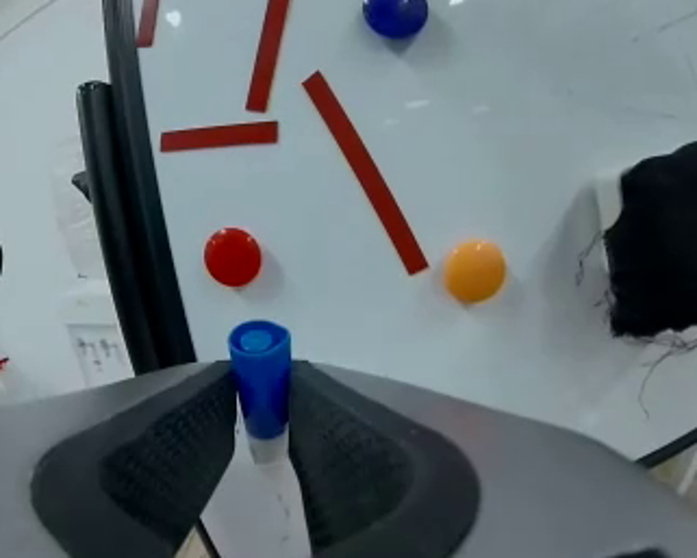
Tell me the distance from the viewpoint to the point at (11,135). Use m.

0.917 meters

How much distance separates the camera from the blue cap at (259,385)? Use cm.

10.8 centimeters

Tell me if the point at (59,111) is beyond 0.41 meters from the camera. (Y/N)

Y

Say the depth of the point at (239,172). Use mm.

146 millimeters

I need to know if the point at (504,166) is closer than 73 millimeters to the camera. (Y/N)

N

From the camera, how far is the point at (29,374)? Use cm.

131.1 centimeters

